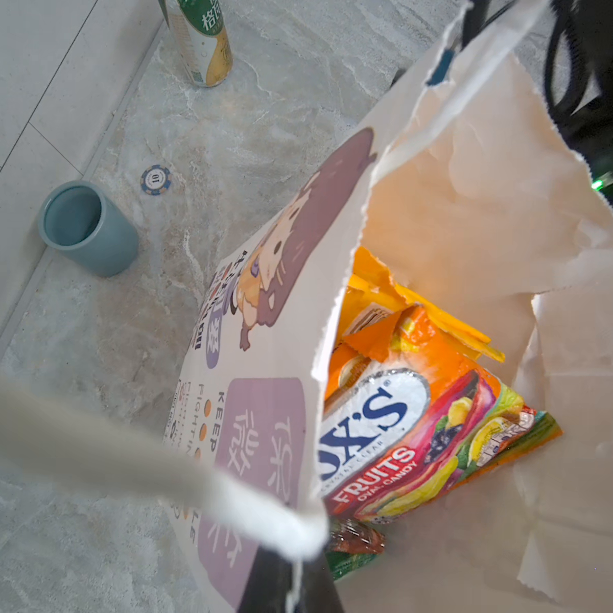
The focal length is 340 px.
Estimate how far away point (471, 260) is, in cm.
22.0
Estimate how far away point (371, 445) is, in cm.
16.5
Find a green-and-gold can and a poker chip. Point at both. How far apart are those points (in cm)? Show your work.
Green-and-gold can: at (203, 43), depth ≈ 42.1 cm
Poker chip: at (155, 179), depth ≈ 45.0 cm
Offset in the image plane ≈ 16.1 cm
Depth offset = 45.0 − 42.1 = 2.9 cm
Total distance = √(offset in the image plane² + depth offset²) = √(16.1² + 2.9²) = 16.4 cm
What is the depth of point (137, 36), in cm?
50.7
